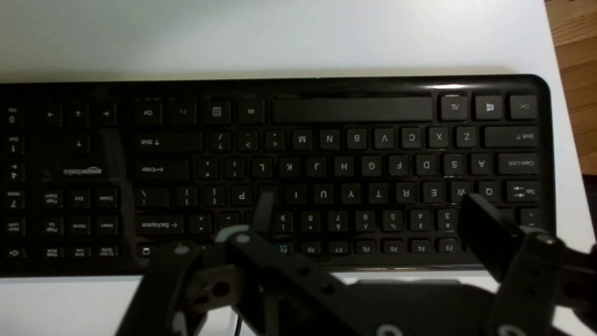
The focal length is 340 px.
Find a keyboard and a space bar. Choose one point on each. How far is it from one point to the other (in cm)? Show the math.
Keyboard: at (143, 161), depth ≈ 23.7 cm
Space bar: at (403, 108), depth ≈ 23.5 cm
Difference across the image ≈ 18.2 cm
Depth difference = 23.7 - 23.5 = 0.2 cm
Straight-line distance = sqrt(difference across the image^2 + depth difference^2) = sqrt(18.2^2 + 0.2^2) = 18.2 cm
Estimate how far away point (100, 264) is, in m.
0.238
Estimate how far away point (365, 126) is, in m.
0.237
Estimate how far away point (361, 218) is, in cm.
23.3
